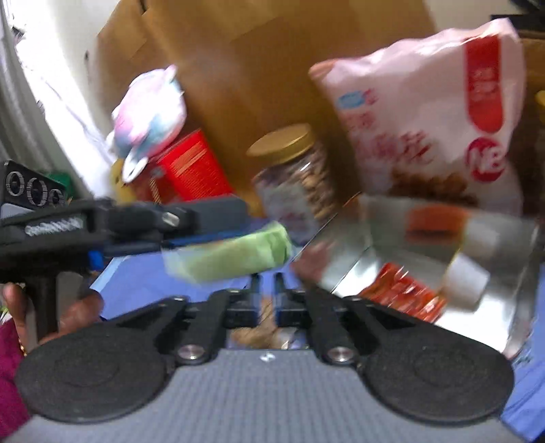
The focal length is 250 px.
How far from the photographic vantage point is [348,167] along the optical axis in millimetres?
337

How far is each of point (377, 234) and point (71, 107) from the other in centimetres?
90.7

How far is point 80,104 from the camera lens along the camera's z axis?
0.61m

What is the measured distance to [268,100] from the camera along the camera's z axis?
34.5 centimetres

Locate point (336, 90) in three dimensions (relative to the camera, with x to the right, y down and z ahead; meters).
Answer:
(0.078, -0.139, 0.244)

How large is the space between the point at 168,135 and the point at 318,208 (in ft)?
0.88

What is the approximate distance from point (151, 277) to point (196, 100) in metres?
0.34

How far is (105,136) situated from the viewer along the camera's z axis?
68.4cm

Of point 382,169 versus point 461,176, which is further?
point 382,169

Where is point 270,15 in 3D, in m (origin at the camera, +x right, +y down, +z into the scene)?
(0.007, -0.254, 0.243)

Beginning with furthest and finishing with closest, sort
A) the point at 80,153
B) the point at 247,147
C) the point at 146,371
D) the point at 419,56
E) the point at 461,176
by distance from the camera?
the point at 80,153 > the point at 247,147 > the point at 461,176 > the point at 419,56 > the point at 146,371

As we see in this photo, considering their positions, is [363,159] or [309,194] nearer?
[363,159]

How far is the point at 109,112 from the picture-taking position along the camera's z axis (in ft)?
1.92

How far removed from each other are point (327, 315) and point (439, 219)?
0.634 ft

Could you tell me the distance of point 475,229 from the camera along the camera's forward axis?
16.2 centimetres

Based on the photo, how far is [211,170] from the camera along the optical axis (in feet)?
1.45

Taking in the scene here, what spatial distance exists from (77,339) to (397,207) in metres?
0.26

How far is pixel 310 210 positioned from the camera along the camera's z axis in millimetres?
325

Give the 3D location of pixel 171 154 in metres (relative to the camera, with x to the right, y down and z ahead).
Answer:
(-0.150, -0.101, 0.379)

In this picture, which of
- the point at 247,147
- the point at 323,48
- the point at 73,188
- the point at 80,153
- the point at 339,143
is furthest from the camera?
the point at 73,188

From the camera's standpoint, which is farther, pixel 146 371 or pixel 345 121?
pixel 345 121

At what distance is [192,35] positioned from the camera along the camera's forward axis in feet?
1.03

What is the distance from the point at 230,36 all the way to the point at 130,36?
0.26 metres
